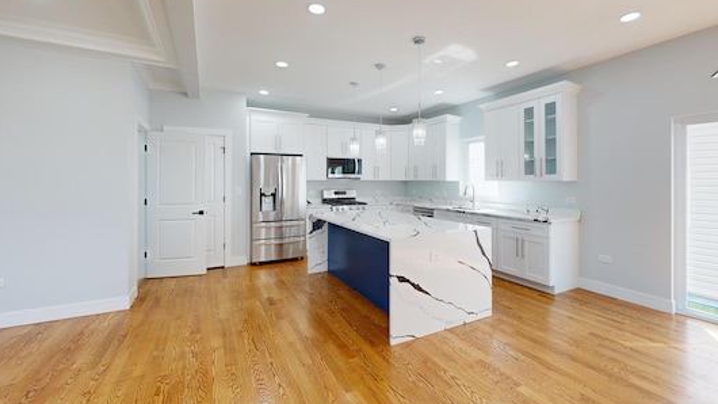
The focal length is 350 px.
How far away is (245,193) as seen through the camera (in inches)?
227

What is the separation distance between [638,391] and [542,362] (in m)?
0.57

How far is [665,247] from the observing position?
3505mm

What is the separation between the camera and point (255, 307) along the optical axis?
12.4 ft

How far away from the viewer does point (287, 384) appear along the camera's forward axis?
91.5 inches

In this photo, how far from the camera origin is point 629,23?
3.10 meters

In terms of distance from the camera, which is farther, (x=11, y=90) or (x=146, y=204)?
(x=146, y=204)

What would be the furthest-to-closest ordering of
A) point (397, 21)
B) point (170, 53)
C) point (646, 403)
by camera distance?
point (170, 53)
point (397, 21)
point (646, 403)

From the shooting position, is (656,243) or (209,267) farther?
(209,267)

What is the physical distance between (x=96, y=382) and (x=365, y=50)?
3678 mm

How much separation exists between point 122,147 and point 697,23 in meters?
5.73

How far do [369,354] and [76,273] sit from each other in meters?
3.10

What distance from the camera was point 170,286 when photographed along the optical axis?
4.60 meters

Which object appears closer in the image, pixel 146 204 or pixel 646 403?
pixel 646 403

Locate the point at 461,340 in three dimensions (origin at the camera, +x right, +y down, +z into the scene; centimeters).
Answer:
(88, 119, 292)

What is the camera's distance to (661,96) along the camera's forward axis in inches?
138

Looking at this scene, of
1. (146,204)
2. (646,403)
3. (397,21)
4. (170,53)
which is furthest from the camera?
(146,204)

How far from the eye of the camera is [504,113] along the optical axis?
4.92m

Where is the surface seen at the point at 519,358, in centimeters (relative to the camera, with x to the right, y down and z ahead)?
(123, 120, 260)

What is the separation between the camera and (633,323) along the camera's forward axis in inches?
126

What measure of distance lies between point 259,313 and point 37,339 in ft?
5.97

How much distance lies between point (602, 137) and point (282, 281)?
4420 mm

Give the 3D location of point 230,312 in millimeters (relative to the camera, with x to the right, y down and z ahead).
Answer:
(-1324, 1149, 3642)
